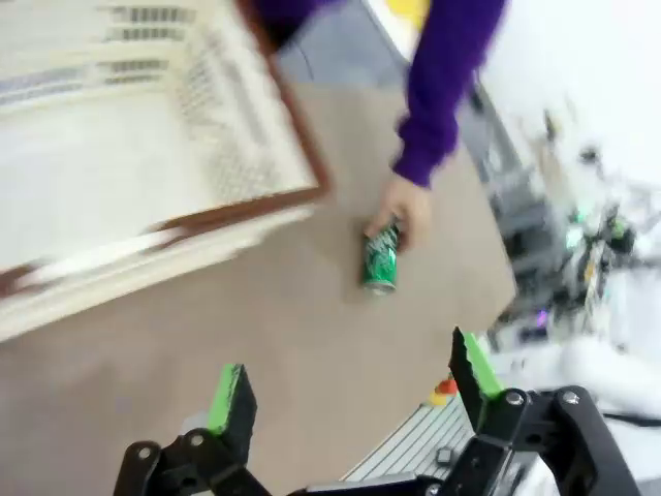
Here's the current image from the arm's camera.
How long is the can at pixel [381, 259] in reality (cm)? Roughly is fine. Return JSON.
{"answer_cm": 9}
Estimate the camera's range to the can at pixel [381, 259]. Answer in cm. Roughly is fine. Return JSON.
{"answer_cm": 55}
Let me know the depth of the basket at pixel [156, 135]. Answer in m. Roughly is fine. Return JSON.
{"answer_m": 0.42}
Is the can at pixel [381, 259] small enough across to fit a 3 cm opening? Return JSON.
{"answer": false}
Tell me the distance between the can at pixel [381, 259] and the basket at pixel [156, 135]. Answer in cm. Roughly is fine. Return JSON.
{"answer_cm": 35}
